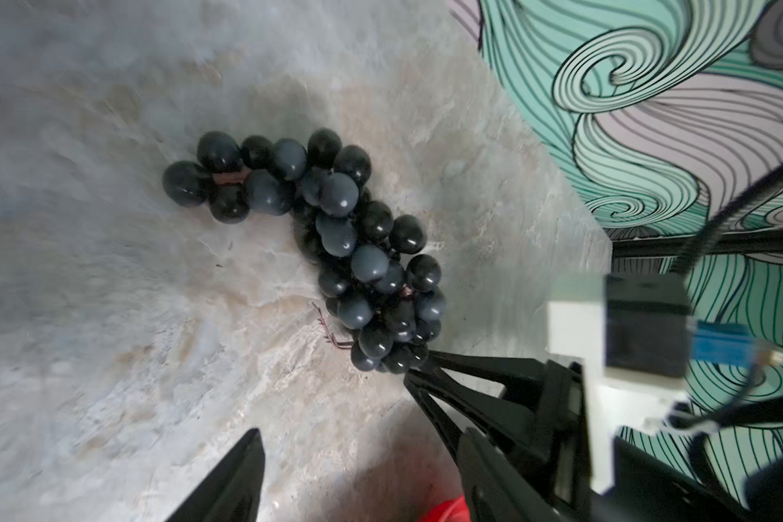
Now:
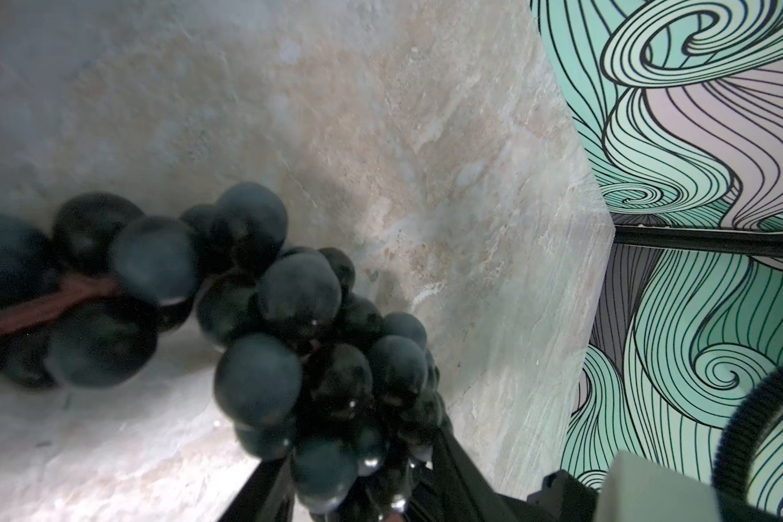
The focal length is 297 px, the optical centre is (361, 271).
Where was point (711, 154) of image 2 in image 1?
[669, 162]
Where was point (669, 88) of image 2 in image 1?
[611, 111]
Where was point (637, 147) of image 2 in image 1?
[605, 163]
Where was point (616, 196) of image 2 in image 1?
[603, 210]
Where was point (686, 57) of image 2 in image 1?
[614, 87]
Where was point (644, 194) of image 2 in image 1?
[627, 206]
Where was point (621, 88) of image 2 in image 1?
[575, 115]
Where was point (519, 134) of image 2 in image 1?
[492, 146]
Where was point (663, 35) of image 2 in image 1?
[591, 73]
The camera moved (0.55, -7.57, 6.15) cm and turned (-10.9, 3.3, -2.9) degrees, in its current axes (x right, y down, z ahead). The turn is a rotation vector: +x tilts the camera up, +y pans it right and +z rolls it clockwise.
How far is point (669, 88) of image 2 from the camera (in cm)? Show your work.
Same point in image 1: (611, 111)
Lens distortion: small, but non-square pixels can throw off triangulation
Depth ≈ 29.2 cm
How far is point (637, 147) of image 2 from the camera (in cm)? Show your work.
Same point in image 1: (605, 163)
Lens distortion: small, but non-square pixels can throw off triangulation
Depth ≈ 38.5 cm
